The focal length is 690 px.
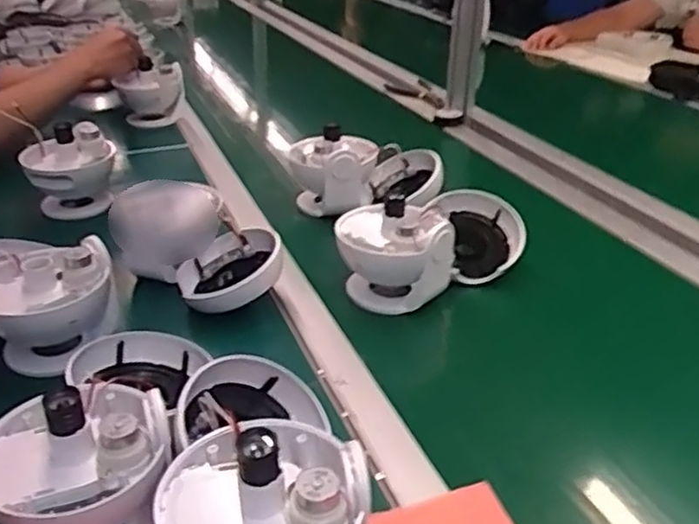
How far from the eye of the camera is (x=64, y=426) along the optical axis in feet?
1.363

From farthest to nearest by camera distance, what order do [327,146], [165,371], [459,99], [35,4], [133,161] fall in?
1. [35,4]
2. [459,99]
3. [133,161]
4. [327,146]
5. [165,371]

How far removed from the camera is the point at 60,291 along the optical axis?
61.3 cm

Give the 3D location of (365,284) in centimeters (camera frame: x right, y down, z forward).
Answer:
(1.7, 2.4, 75.5)

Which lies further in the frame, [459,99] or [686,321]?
[459,99]

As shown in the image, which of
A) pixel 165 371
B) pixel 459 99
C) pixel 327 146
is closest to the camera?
pixel 165 371

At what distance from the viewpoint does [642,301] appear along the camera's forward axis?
45.32 inches

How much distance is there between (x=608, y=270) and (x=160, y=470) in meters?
0.914

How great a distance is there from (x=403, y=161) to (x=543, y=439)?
68.3 centimetres

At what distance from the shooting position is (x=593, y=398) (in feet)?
4.212

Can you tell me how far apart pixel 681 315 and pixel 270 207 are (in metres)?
0.666

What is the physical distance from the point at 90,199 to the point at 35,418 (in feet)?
1.650

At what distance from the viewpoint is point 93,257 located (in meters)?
0.608

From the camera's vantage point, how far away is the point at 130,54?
1.170 meters

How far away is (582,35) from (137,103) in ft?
3.915

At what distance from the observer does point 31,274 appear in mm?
612

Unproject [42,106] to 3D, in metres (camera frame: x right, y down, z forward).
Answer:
(-0.545, -0.276, 1.205)

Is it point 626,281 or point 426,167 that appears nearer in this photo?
point 426,167

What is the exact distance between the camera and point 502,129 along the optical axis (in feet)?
4.082

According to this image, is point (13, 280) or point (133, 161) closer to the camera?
point (13, 280)

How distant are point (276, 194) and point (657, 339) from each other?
66.0 cm

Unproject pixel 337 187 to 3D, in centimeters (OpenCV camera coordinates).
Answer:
(-1.5, -9.6, 88.4)

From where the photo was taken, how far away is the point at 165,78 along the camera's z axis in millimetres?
1196
